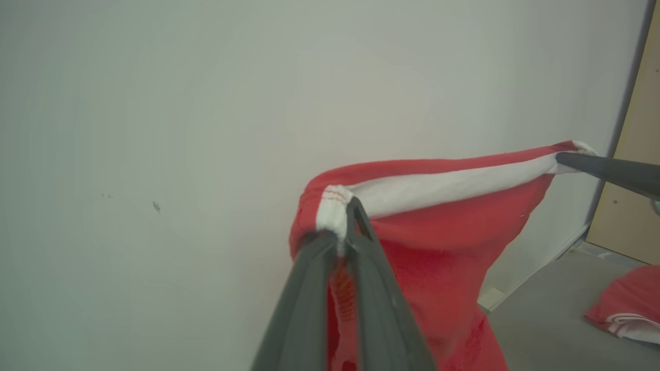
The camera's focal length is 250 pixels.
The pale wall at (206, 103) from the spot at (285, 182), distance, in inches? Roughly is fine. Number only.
4
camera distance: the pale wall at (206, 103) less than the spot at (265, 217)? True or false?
true
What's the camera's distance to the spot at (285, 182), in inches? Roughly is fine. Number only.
10
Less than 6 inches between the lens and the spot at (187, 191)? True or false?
false
